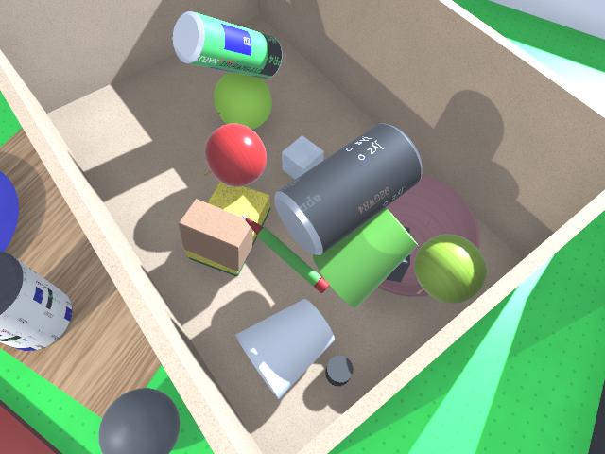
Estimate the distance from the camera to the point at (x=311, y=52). The image puts the point at (x=311, y=52) at a depth of 26.5 in.
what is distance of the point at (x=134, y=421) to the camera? From the look of it, the point at (x=134, y=421) is 15.0 in from the camera.
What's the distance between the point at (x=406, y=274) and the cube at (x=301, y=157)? Going straight from the point at (x=406, y=274) to the cube at (x=301, y=157) covers 7.8 in.
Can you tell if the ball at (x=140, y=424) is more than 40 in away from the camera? no
